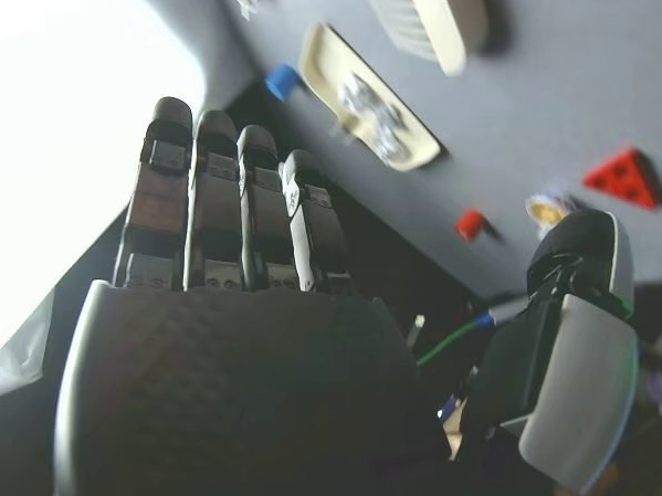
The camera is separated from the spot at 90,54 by 52.2 cm.
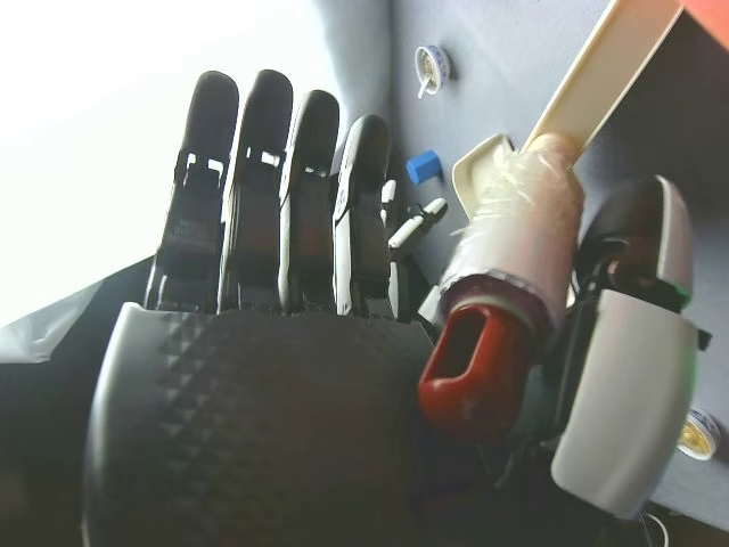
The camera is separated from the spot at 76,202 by 51.4 cm.
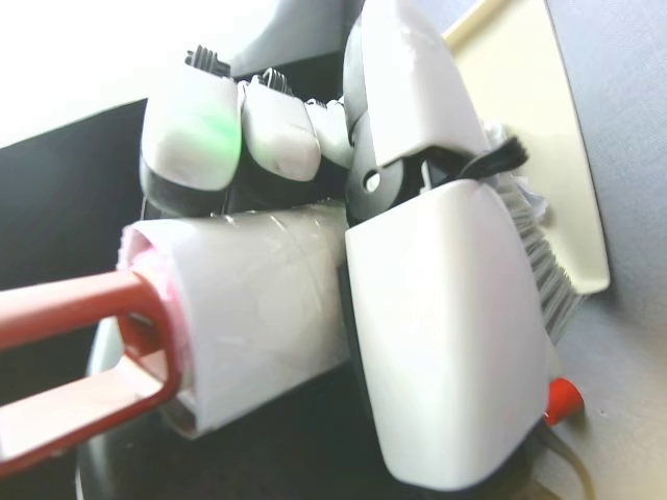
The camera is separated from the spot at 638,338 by 21.8 cm.
